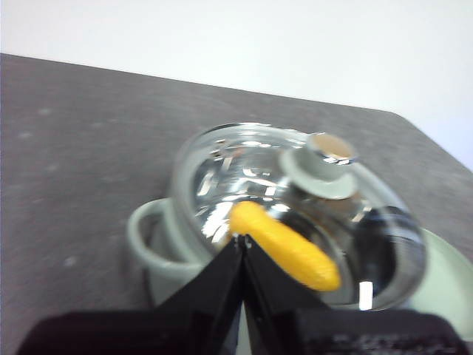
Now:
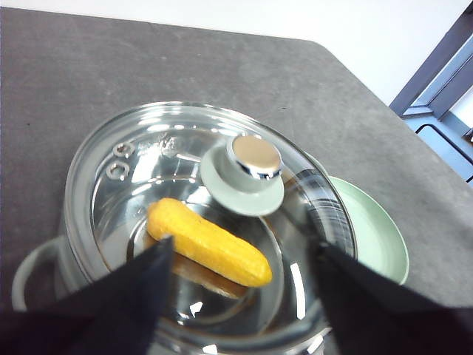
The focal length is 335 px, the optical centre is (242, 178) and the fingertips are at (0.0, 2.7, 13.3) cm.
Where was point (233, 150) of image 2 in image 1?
[313, 141]
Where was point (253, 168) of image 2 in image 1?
[328, 154]
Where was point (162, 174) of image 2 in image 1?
[247, 190]
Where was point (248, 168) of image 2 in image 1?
[325, 155]
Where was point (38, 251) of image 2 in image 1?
[149, 204]
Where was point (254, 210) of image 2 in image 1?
[327, 194]
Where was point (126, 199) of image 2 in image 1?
[218, 202]
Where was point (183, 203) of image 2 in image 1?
[262, 207]
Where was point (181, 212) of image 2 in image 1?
[259, 212]
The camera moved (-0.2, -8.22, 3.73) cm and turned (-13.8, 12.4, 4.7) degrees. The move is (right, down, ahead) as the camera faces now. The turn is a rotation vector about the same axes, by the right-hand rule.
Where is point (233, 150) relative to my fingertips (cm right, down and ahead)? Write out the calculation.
In image 1: (313, 141)
Lens distortion: small
With the camera's turn undone = (313, 141) rotated by (13.8, -12.4, -4.7) degrees = (234, 54)
Disparity in y = 54 − 150 = -96 px
Pixels from centre = 54 − 178 = -124 px
Depth = (focal length × move down − pixels from centre × move ahead) ÷ disparity = (335 × (-8.22) − (-124) × 3.73) ÷ (-96) = (-2753.7 − (-462.52)) ÷ (-96) = -2291.18 ÷ (-96) = 23.9 cm
Right of the camera = (x − centre x) × depth ÷ focal length = (233 − 242) × 23.9 ÷ 335 = -0.6 cm
Down from the camera = (y − centre y) × depth ÷ focal length = (150 − 178) × 23.9 ÷ 335 = -2.0 cm
From the fingertips = (right, down, depth) − fingertips = (-0.6, -2.0, 23.9) − (0.0, 2.7, 13.3) = (-0.6, -4.7, 10.6) cm
Between the fingers? no
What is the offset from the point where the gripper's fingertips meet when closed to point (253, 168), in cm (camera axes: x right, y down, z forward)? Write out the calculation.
In image 1: (328, 154)
Lens distortion: small
With the camera's turn undone = (328, 154) rotated by (13.8, -12.4, -4.7) degrees = (250, 67)
Disparity in y = 67 − 168 = -101 px
Pixels from centre = 67 − 178 = -111 px
Depth = (focal length × move down − pixels from centre × move ahead) ÷ disparity = (335 × (-8.22) − (-111) × 3.73) ÷ (-101) = (-2753.7 − (-414.03)) ÷ (-101) = -2339.67 ÷ (-101) = 23.2 cm
Right of the camera = (x − centre x) × depth ÷ focal length = (253 − 242) × 23.2 ÷ 335 = 0.8 cm
Down from the camera = (y − centre y) × depth ÷ focal length = (168 − 178) × 23.2 ÷ 335 = -0.7 cm
From the fingertips = (right, down, depth) − fingertips = (0.8, -0.7, 23.2) − (0.0, 2.7, 13.3) = (0.8, -3.4, 9.9) cm
Between the fingers? no
